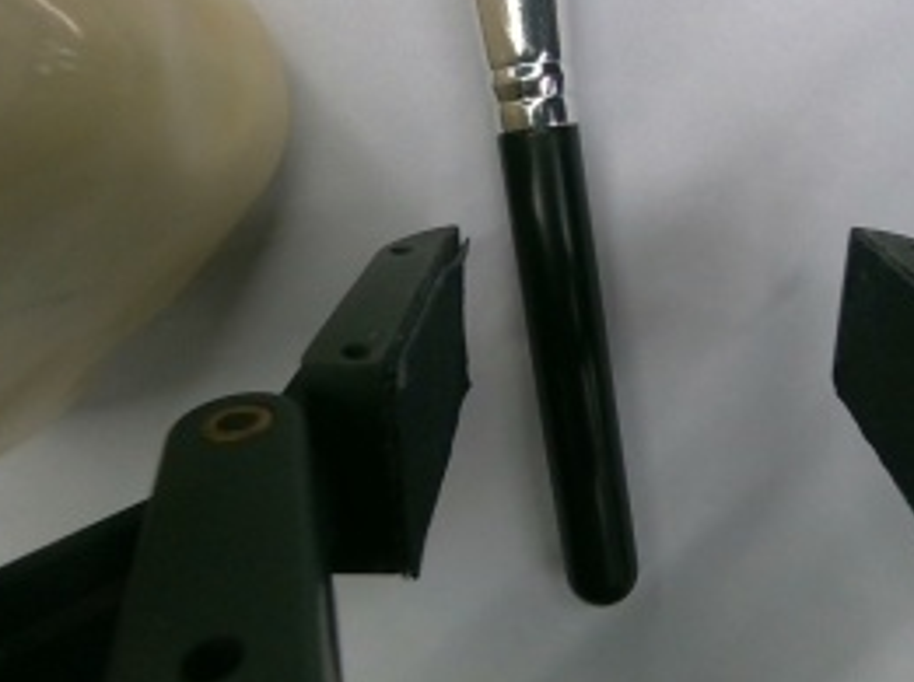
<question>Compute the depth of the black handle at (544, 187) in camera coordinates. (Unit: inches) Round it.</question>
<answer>4 inches</answer>
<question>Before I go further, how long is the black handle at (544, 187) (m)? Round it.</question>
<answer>0.07 meters</answer>
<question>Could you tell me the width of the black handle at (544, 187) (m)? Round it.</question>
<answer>0.01 meters</answer>
